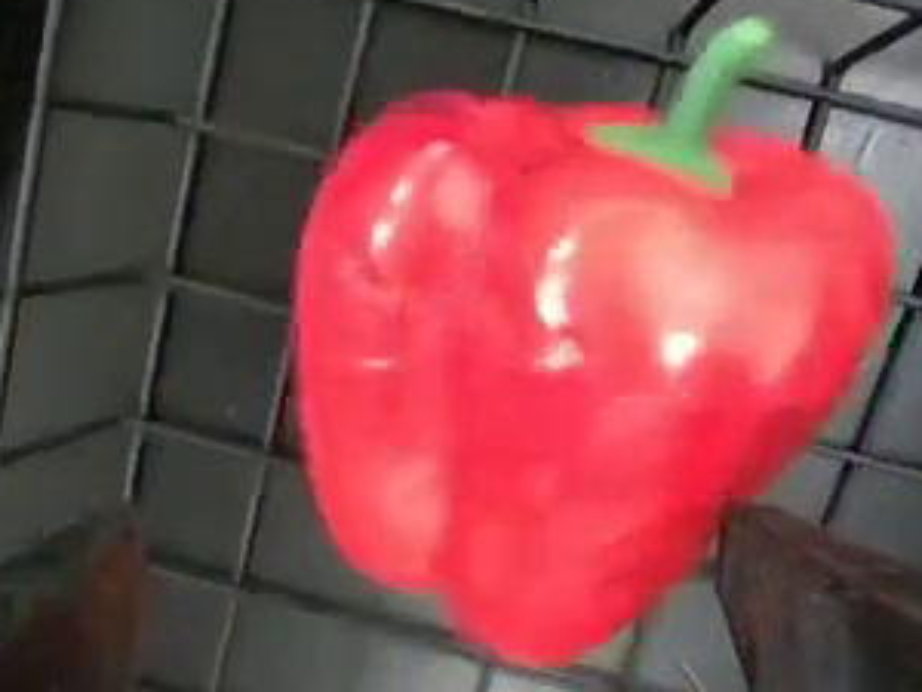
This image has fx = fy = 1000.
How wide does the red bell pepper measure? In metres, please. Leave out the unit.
0.072
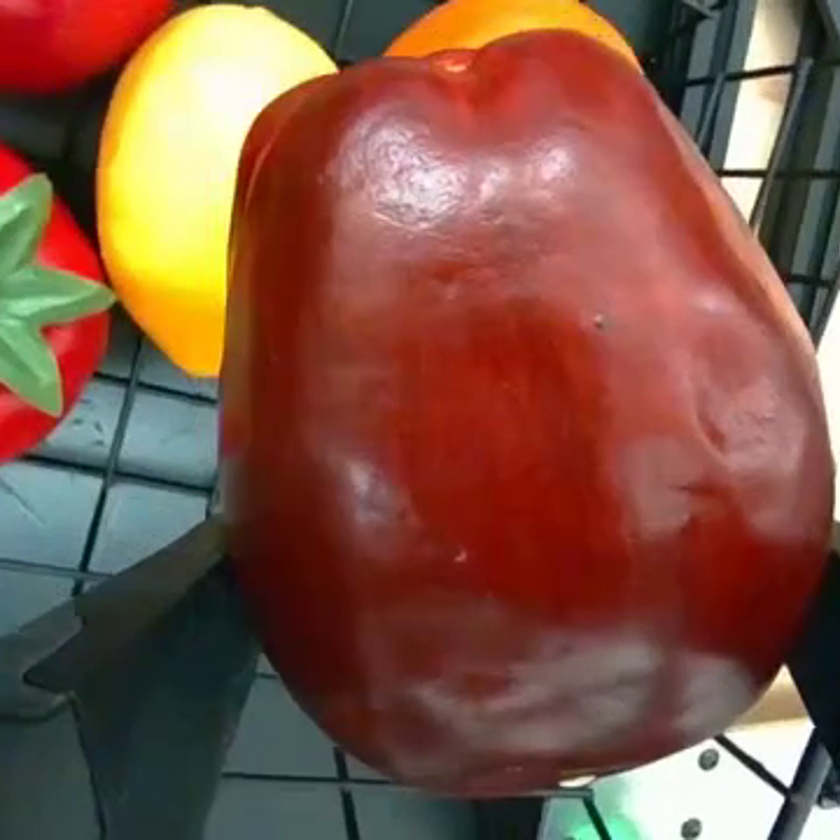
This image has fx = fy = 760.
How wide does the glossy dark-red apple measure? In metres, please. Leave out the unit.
0.064
